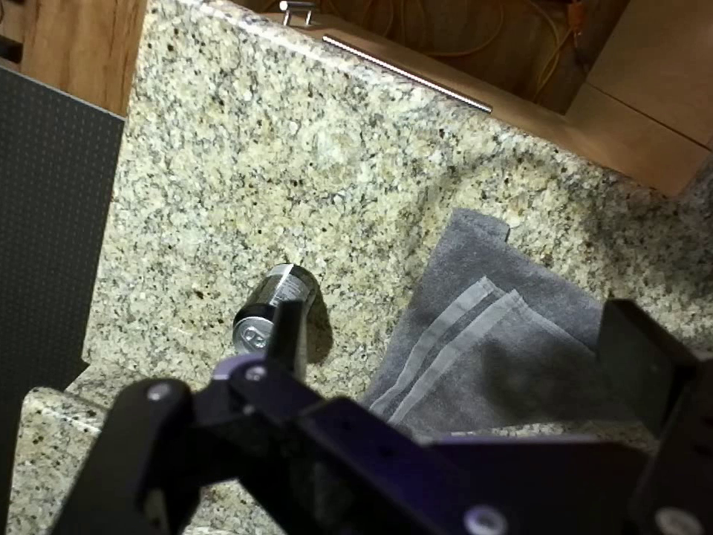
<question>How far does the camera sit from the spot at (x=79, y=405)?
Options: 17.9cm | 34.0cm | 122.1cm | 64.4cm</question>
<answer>64.4cm</answer>
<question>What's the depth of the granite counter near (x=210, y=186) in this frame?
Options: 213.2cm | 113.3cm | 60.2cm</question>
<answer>60.2cm</answer>
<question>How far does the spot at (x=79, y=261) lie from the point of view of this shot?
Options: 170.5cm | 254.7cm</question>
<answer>170.5cm</answer>
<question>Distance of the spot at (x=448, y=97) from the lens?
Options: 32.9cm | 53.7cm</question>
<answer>53.7cm</answer>
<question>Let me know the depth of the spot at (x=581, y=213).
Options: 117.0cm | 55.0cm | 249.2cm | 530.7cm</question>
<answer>55.0cm</answer>
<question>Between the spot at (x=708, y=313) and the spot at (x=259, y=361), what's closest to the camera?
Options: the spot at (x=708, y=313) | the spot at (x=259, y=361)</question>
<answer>the spot at (x=259, y=361)</answer>
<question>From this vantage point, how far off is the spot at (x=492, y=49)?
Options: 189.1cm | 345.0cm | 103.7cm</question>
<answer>103.7cm</answer>
